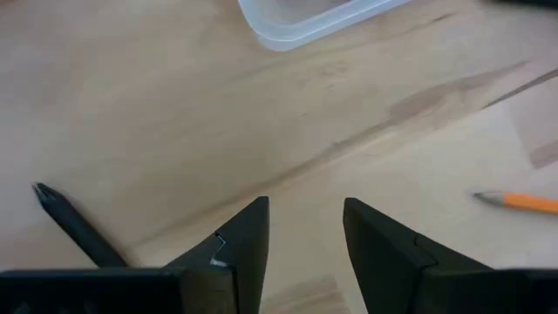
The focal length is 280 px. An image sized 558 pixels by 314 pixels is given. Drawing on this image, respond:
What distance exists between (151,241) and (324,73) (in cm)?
13.5

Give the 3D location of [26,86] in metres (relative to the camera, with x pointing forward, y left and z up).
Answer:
(0.152, 0.138, 0.040)

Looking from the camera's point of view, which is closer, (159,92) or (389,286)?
(389,286)

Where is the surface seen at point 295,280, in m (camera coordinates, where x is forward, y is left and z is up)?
(0.159, -0.008, -0.068)

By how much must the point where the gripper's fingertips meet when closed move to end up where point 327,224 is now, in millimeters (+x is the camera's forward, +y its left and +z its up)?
(51, -16, -18)

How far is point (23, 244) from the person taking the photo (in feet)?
0.496

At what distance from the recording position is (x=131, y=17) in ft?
0.506

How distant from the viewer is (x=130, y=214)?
155mm

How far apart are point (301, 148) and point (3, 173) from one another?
0.530ft

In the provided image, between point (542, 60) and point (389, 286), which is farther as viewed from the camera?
point (542, 60)

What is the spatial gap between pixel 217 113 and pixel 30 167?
0.346ft

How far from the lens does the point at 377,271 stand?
7.7cm

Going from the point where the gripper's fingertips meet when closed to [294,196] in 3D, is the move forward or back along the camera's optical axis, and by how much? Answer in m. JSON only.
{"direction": "forward", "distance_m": 0.050}

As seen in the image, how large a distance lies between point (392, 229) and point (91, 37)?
6.96 inches

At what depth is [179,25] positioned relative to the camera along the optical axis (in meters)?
0.155

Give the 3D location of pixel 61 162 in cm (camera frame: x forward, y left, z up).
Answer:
(15.3, 12.0, -0.2)

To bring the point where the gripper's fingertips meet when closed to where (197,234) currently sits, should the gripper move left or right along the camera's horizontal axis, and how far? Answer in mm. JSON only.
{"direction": "left", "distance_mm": 57}

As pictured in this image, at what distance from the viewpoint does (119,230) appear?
0.507ft

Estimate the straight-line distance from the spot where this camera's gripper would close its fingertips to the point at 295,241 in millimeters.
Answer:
57

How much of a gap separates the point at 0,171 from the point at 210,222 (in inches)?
4.56

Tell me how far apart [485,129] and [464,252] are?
0.073 metres

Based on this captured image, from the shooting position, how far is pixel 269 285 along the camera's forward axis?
0.159 metres

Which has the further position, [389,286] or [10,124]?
[10,124]

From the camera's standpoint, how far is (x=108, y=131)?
0.154 meters

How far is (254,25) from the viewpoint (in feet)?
0.511
